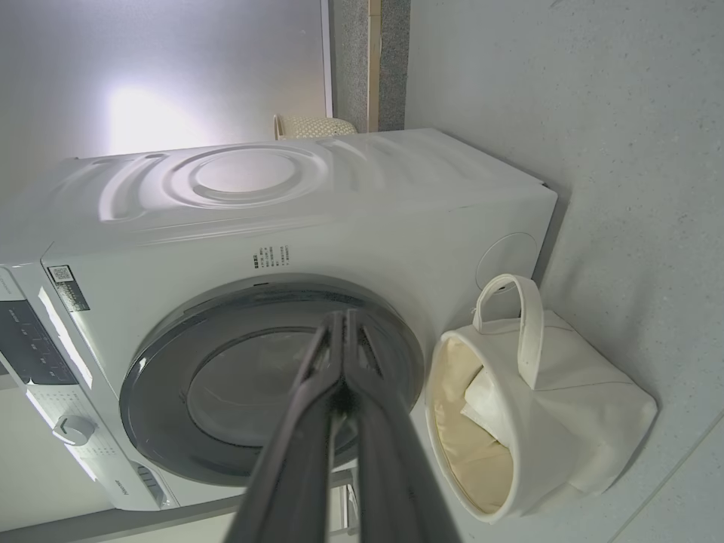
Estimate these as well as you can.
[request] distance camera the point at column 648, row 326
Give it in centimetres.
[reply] 48.7 centimetres
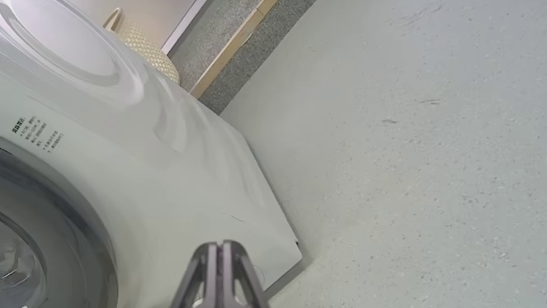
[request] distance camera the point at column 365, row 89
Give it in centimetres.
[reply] 83.8 centimetres
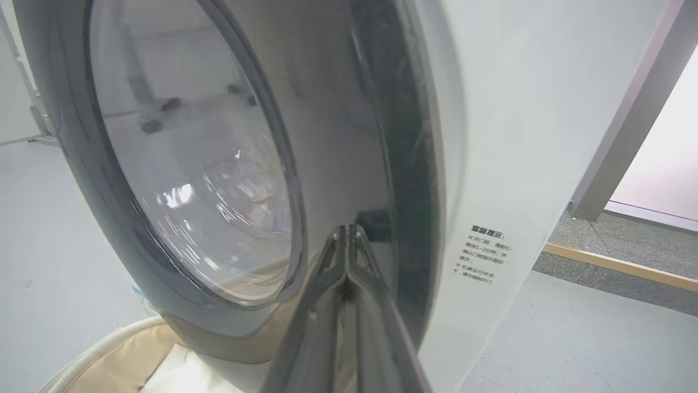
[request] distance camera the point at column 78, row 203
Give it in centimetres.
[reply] 109.5 centimetres
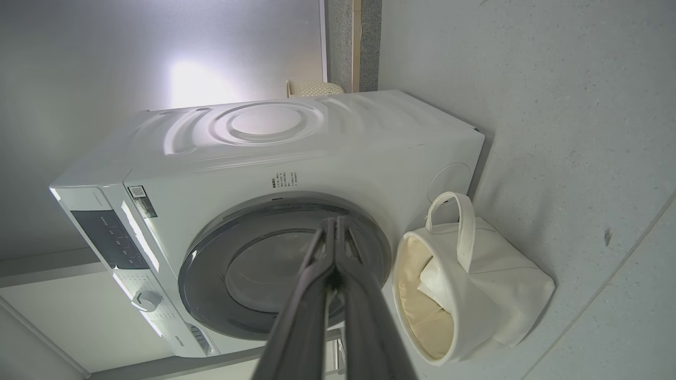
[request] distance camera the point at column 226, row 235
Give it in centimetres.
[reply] 49.4 centimetres
